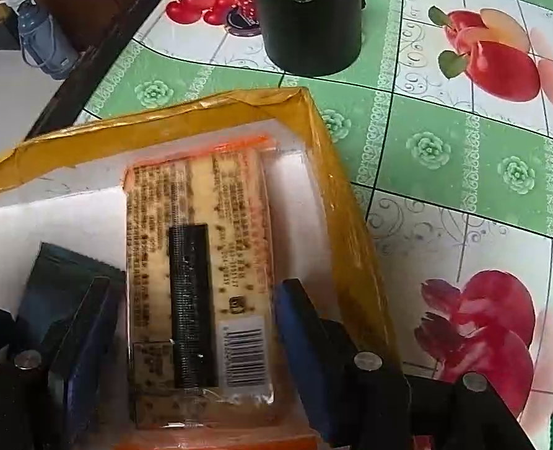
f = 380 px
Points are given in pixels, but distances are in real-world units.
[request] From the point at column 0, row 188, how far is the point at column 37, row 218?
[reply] 24 millimetres.
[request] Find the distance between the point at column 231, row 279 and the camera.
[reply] 132 millimetres.
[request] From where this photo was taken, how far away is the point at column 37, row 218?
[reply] 160 millimetres.
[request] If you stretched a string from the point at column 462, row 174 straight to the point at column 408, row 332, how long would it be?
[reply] 77 millimetres.
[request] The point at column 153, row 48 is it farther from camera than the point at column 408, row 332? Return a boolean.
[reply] True
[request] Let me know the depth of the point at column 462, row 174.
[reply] 165 millimetres.
